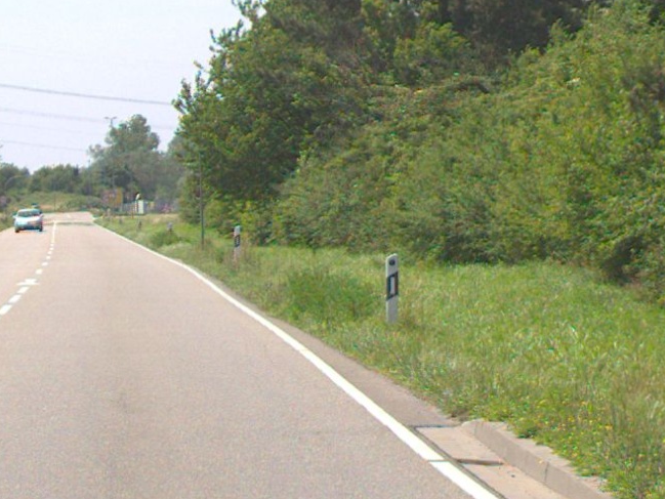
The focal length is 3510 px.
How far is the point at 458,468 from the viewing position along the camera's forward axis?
20.7m

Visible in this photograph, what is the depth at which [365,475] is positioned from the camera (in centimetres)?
2022

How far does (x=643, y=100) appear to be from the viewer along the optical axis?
49.8 metres

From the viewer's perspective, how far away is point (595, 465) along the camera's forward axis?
62.9 feet

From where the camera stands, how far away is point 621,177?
162 ft

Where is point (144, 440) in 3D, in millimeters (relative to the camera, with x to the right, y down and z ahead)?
(-1238, 1251, 23178)

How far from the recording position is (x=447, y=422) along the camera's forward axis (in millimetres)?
24721

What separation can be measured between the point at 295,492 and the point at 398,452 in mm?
2954

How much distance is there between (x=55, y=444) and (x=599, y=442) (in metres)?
4.43

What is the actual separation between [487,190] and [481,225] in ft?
2.69

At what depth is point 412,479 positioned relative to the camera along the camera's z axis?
19.8 meters

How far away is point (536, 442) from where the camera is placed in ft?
71.5

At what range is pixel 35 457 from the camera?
848 inches

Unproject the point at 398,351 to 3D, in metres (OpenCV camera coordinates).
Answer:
(0.63, 0.99, 34.01)

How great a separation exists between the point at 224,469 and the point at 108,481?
112 centimetres

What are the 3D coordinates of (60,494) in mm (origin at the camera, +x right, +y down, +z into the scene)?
(-1469, 1314, 18970)
